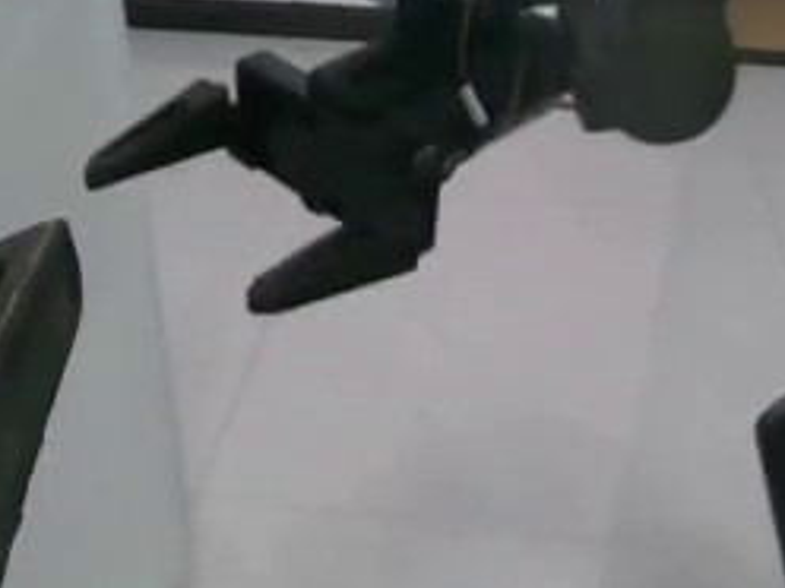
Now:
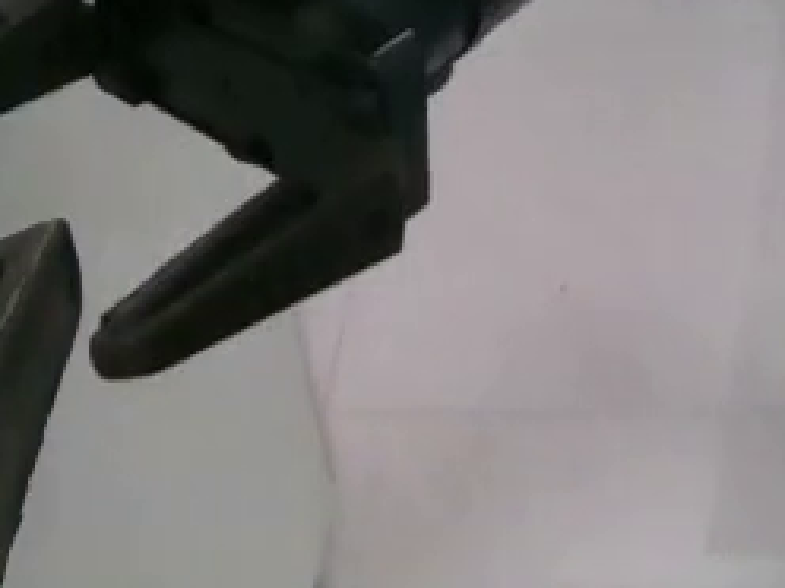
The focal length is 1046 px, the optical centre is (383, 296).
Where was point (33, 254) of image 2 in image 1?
on the gripper
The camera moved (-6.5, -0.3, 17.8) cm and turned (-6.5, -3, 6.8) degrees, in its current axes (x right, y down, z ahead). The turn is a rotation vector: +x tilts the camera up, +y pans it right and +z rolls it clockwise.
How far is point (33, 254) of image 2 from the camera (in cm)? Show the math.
Match in image 1: it moves with the camera, so can't triangulate
Estimated depth ≈ 11.6 cm
